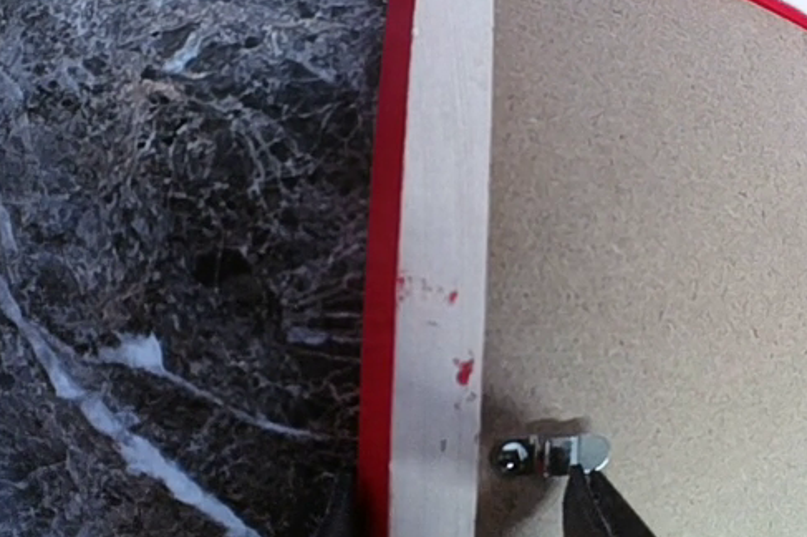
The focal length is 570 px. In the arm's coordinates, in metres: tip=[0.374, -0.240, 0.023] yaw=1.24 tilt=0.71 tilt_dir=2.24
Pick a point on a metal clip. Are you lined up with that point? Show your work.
Metal clip: pixel (537, 454)
Spot straight below the gripper: (461, 500)
Gap right in the image ~ 0.014 m
Gap up in the image ~ 0.007 m
Image right, in the arm's axes = (cos(yaw), sin(yaw)) = (cos(1.24), sin(1.24)) = (0.325, 0.946)
Image up, in the arm's axes = (-sin(yaw), cos(yaw)) = (-0.946, 0.325)
Move = gap right * image right + gap up * image up = 0.014 * (0.325, 0.946) + 0.007 * (-0.946, 0.325) = (-0.002, 0.016) m
New position = tip + move = (0.374, -0.240) + (-0.002, 0.016) = (0.372, -0.224) m
Distance to move = sqrt((-0.002)**2 + 0.016**2) = 0.016 m
Lined up (within 0.02 m)? 0.016 < 0.02, so yes
